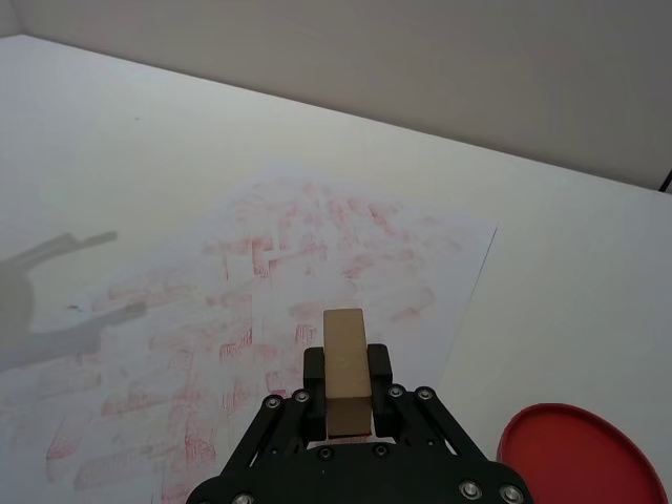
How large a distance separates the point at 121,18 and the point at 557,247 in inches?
23.77

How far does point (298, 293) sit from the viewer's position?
0.26 meters

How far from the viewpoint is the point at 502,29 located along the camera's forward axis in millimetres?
350

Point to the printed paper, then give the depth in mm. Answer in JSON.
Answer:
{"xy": [210, 314], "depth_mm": 246}

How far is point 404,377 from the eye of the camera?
219 millimetres

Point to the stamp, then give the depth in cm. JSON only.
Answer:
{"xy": [344, 369], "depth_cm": 16.4}

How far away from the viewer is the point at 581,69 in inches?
13.33

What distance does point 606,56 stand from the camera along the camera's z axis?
326 mm

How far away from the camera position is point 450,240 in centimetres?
30.2

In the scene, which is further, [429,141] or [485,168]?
[429,141]

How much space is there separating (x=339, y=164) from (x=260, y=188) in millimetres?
79

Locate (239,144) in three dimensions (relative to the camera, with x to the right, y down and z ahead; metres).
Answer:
(-0.093, -0.105, 0.403)

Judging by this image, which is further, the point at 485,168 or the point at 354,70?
the point at 354,70

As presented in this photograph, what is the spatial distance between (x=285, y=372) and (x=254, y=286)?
67mm

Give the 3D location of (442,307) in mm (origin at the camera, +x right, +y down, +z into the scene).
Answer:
(66, 34, 256)

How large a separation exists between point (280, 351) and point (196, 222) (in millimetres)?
136

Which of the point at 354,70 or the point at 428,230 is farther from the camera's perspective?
the point at 354,70

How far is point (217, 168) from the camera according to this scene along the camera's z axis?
369mm

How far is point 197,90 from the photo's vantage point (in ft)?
1.67
